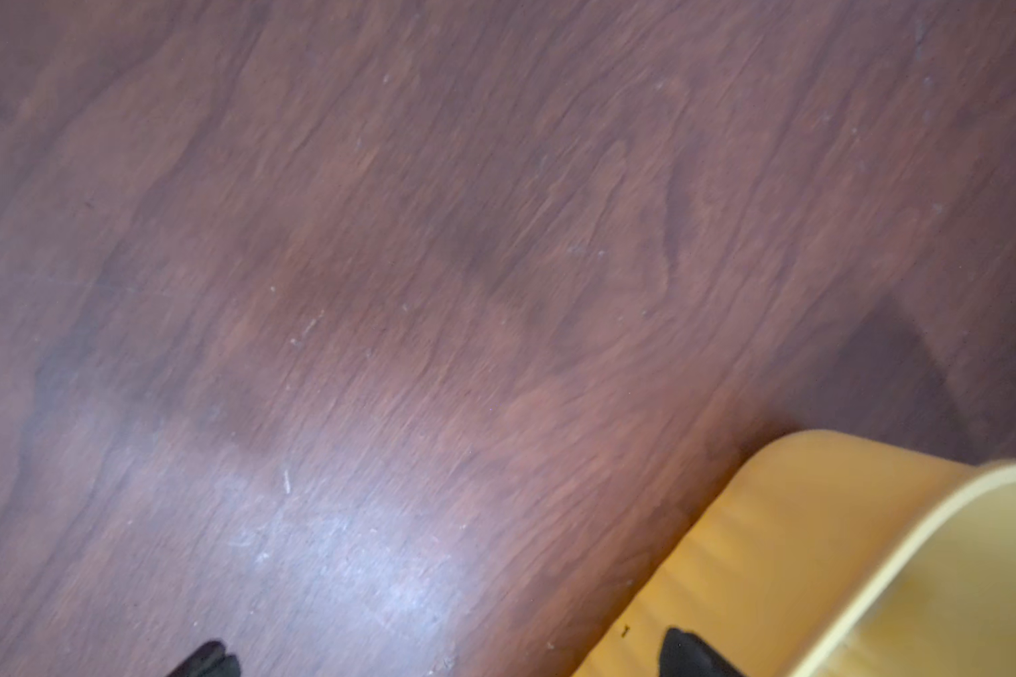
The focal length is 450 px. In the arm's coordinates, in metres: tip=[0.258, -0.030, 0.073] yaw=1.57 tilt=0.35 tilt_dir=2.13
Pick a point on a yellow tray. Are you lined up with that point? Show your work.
Yellow tray: at (823, 541)
Where the gripper would land: (404, 500)
Error right in the picture ≈ 0.138 m
Error up in the picture ≈ -0.016 m
Picture right, in the arm's axes = (cos(yaw), sin(yaw)) = (cos(1.57), sin(1.57)) = (0.001, 1.000)
Picture up, in the arm's axes = (-sin(yaw), cos(yaw)) = (-1.000, 0.001)
Move = error right · picture right + error up · picture up = 0.138 · (0.001, 1.000) + (-0.016) · (-1.000, 0.001) = (0.016, 0.138) m
New position = tip + move = (0.258, -0.030) + (0.016, 0.138) = (0.274, 0.108) m
Length of the move = √(0.016² + 0.138²) = 0.139 m
Lined up (within 0.02 m)? 0.139 ≥ 0.02, so no
